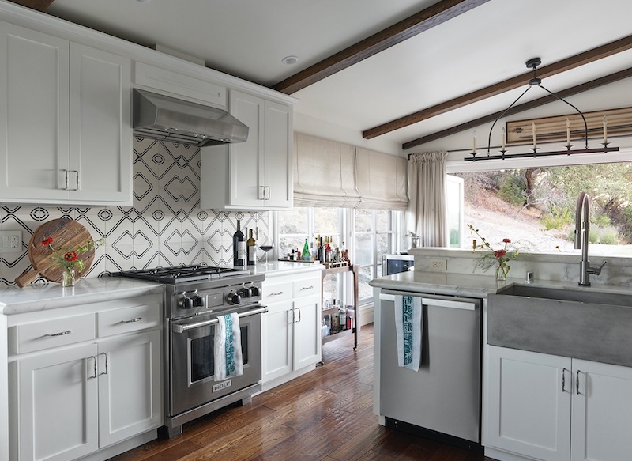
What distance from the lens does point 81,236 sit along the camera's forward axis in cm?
288

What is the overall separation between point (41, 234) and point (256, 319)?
1.46 meters

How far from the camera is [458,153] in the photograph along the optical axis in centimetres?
631

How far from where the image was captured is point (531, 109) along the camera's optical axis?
227 inches

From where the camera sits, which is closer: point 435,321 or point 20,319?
point 20,319

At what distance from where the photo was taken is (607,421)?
2267 millimetres

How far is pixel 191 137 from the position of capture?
132 inches

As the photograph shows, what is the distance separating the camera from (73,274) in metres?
2.70

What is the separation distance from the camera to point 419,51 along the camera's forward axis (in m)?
3.86

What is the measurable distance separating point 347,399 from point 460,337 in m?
1.19

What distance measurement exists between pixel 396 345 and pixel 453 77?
286cm

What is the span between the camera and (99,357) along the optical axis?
2489 mm

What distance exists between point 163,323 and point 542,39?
12.5ft

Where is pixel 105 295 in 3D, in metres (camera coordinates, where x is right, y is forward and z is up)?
(-1.13, 2.50, -0.35)

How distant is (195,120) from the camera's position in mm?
2973

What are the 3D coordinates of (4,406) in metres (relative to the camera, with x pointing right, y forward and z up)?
(-1.47, 2.20, -0.83)

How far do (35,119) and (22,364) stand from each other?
124 centimetres

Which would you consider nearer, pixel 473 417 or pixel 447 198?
pixel 473 417

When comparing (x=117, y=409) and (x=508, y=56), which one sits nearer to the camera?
(x=117, y=409)

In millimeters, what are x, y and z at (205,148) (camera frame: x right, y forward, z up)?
(-868, 3657, 647)

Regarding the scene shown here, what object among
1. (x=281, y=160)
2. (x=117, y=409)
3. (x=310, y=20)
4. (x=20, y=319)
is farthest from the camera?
(x=281, y=160)

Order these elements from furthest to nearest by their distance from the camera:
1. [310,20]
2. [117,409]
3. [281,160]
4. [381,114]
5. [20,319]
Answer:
1. [381,114]
2. [281,160]
3. [310,20]
4. [117,409]
5. [20,319]

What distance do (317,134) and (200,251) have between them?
1920 mm
